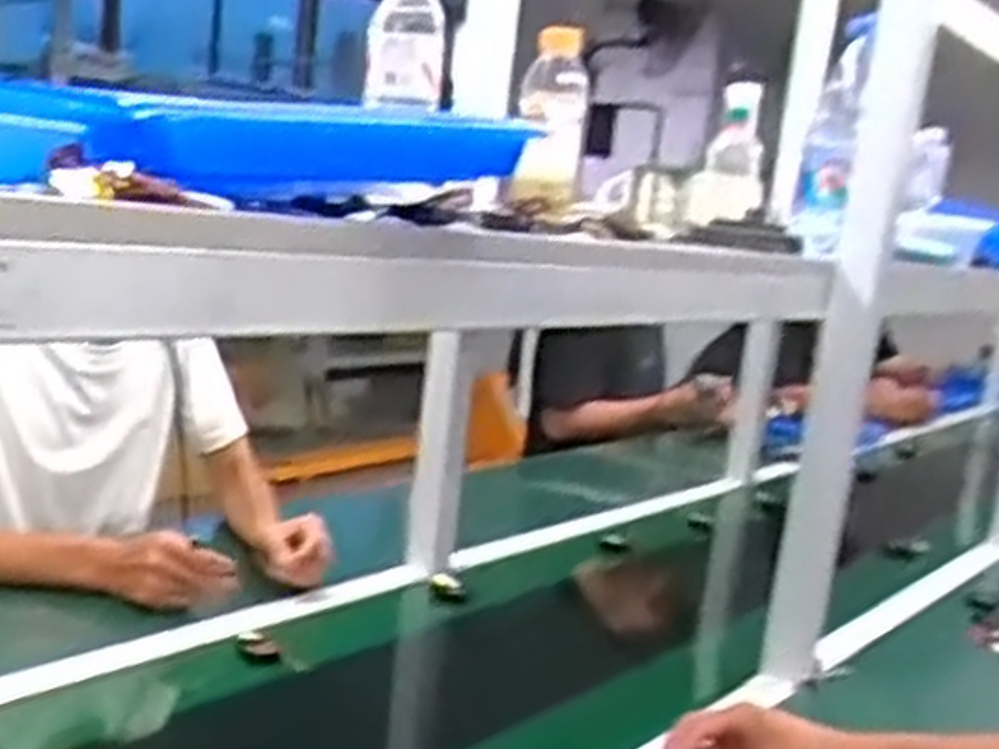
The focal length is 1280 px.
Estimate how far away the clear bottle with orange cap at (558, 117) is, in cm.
131.3
